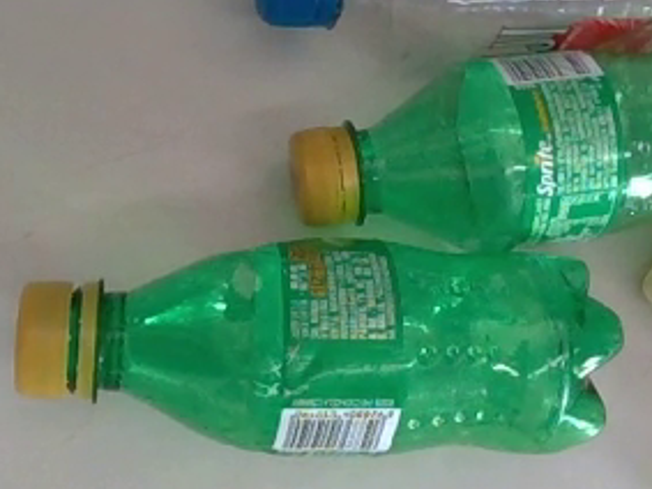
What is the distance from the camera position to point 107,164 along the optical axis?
280 mm

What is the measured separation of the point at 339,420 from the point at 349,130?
8.9 centimetres

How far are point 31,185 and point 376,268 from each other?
11.0 centimetres

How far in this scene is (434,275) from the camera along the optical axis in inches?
9.46

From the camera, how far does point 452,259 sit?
249 millimetres

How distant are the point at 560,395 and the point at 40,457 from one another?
5.74 inches

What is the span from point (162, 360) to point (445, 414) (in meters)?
0.075

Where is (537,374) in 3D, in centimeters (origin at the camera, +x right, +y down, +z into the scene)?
(5.7, 3.5, 24.1)

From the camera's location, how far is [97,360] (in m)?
0.227

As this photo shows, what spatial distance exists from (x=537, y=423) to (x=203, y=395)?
0.298ft

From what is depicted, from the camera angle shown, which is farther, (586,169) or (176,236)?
(176,236)

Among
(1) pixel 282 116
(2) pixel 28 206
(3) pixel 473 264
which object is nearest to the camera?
(3) pixel 473 264

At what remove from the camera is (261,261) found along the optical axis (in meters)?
0.232

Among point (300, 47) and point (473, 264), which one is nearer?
point (473, 264)

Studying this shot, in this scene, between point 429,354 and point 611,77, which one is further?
point 611,77

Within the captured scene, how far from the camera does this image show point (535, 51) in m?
0.284

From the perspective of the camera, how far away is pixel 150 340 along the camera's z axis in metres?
0.229

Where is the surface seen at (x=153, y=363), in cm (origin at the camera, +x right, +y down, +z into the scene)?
(-4.3, 3.0, 22.9)

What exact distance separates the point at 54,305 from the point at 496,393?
0.116 m

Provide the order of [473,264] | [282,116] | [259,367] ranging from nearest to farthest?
[259,367] < [473,264] < [282,116]

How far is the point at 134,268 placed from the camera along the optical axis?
276 mm

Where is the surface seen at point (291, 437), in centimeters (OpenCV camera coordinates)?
(-0.8, 4.8, 22.9)

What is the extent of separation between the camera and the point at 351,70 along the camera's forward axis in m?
0.308
